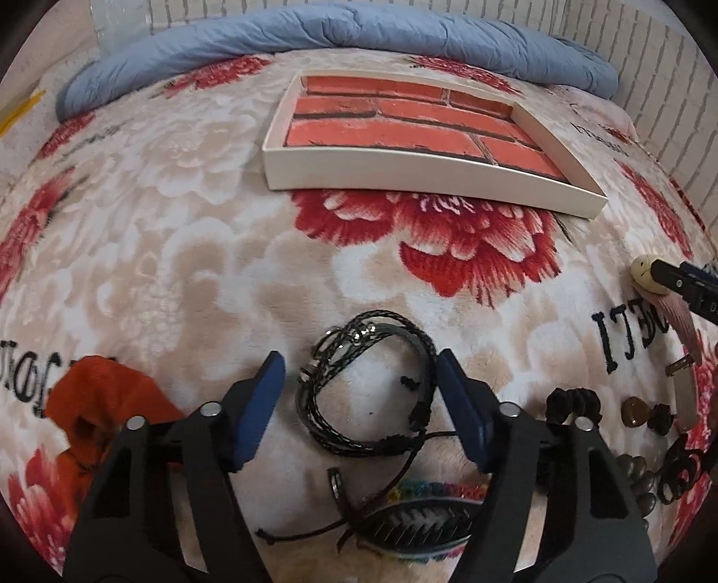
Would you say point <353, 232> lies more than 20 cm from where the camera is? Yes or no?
No.
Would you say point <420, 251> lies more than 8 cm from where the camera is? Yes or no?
Yes.
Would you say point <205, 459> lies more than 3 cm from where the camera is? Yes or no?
Yes.
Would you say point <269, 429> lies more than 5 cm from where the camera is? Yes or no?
Yes.
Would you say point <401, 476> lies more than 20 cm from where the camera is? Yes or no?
No.
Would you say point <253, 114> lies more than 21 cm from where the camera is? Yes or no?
Yes.
